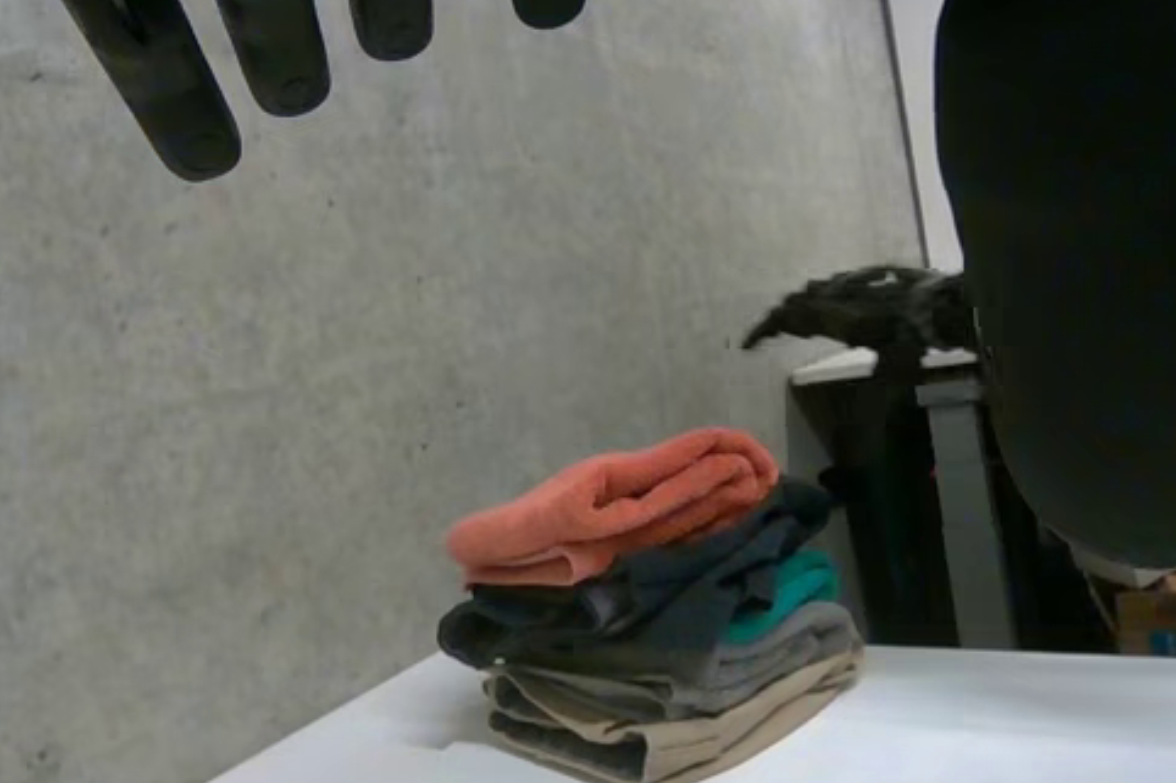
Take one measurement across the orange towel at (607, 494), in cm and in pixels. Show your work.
Actual span ~ 6.8 cm
Edges: (593, 458), (629, 551)
Apparent span = sqrt((629 - 593)**2 + (551 - 458)**2) = 100 px
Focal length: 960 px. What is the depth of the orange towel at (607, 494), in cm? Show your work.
Depth = focal length * actual span / apparent span = 960 * 6.8 / 100 = 65.3 cm
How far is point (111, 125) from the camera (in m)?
0.759
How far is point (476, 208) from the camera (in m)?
1.119
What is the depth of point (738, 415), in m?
1.637
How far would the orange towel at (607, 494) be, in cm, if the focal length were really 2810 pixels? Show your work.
Depth = focal length * actual span / apparent span = 2810 * 6.8 / 100 = 191.1 cm
